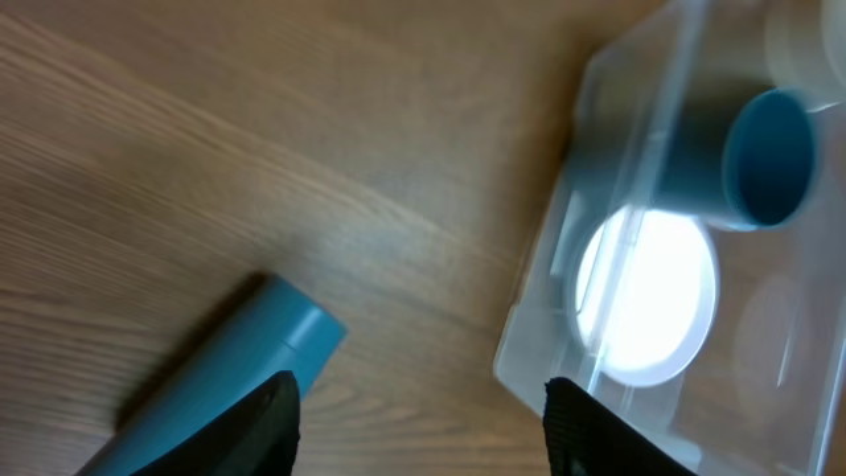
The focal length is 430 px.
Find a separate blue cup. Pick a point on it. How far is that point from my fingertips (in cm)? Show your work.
Where the fingertips would meet: at (420, 391), depth ≈ 9.5 cm
Separate blue cup: at (762, 132), depth ≈ 31.3 cm
Forward = object depth − fingertip depth = 31.3 − 9.5 = 21.8 cm
Right of the fingertips ≈ 24.9 cm
Down from the fingertips ≈ -11.2 cm
Straight-line distance = √(forward² + right² + down²) = √(21.8² + 24.9² + (-11.2)²) = 34.9 cm
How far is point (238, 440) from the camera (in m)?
0.065
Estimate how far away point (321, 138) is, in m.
0.345
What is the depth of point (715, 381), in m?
0.469
